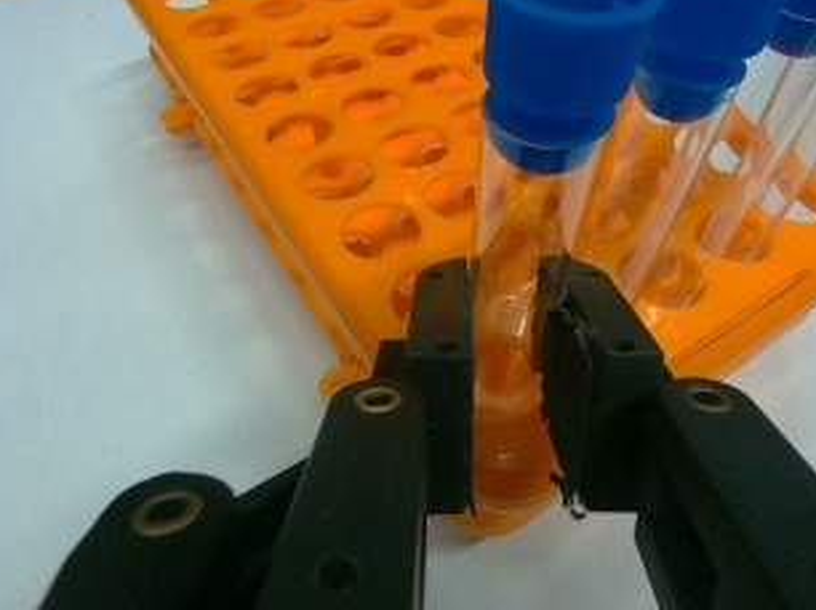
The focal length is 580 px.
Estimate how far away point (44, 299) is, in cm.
18.1
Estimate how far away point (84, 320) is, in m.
0.176
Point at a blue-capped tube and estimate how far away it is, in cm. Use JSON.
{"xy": [718, 14], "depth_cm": 5.2}
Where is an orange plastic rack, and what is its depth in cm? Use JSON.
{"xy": [318, 62], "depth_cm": 17.9}
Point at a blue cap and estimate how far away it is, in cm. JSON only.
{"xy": [569, 17], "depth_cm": 4.7}
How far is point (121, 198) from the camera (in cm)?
20.9
